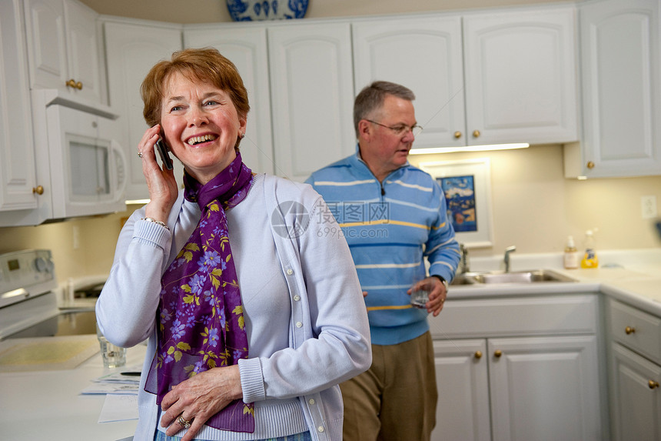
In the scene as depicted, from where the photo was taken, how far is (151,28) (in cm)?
264

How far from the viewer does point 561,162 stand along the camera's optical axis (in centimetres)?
290

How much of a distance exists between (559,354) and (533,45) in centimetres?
140

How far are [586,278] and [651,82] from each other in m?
0.91

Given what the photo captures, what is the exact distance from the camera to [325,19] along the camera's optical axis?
8.74 feet

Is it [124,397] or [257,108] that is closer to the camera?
[124,397]

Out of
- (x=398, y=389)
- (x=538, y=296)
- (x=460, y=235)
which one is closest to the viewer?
(x=398, y=389)

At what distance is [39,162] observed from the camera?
210 centimetres

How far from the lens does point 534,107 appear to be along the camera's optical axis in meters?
2.62

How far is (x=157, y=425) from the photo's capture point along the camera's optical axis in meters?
0.94

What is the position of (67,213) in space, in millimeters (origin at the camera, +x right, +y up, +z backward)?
(-999, 26, -2133)

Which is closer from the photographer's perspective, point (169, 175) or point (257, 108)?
point (169, 175)

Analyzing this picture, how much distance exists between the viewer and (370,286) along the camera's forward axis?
1683 millimetres

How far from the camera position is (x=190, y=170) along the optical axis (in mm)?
1019

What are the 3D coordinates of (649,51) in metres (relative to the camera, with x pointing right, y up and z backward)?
(1.40, 0.74, -2.48)

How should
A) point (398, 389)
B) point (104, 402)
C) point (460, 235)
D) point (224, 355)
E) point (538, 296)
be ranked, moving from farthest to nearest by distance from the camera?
1. point (460, 235)
2. point (538, 296)
3. point (398, 389)
4. point (104, 402)
5. point (224, 355)

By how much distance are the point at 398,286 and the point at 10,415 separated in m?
1.03

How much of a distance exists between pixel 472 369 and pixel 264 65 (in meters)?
1.68

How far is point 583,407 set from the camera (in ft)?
7.82

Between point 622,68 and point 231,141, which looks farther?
point 622,68

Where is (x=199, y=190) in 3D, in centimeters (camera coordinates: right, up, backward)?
(-24, 5, -101)

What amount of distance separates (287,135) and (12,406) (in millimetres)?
1759

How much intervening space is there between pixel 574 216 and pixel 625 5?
102cm
